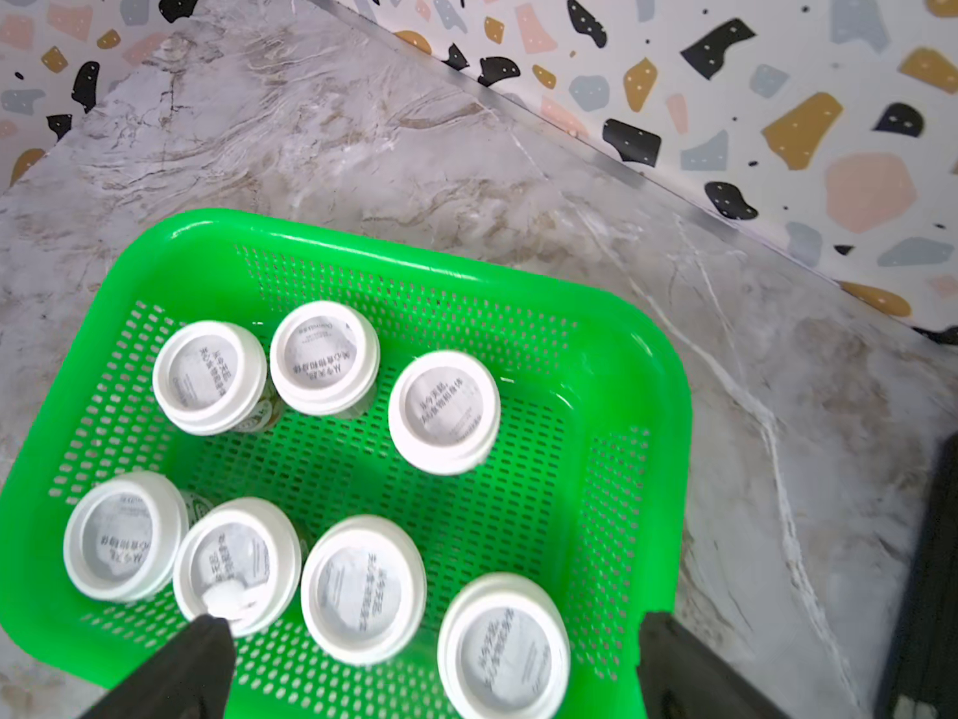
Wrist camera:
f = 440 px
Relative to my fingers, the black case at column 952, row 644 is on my right.
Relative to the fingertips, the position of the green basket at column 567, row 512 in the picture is higher.
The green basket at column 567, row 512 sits 9.6 in from the gripper's fingertips.
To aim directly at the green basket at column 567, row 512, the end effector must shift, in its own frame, down.
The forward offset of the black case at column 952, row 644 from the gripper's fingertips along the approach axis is 4.1 in.
